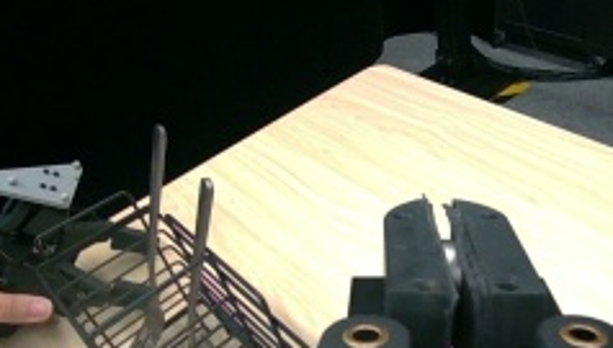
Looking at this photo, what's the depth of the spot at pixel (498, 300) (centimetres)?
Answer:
7.3 cm
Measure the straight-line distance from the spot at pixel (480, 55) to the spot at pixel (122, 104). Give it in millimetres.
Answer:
1152 mm
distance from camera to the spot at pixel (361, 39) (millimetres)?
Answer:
1611 mm
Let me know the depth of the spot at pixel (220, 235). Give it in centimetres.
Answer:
56.8 cm
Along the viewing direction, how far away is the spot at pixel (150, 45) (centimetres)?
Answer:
121.1 cm
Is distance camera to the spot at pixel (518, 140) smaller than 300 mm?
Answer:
no
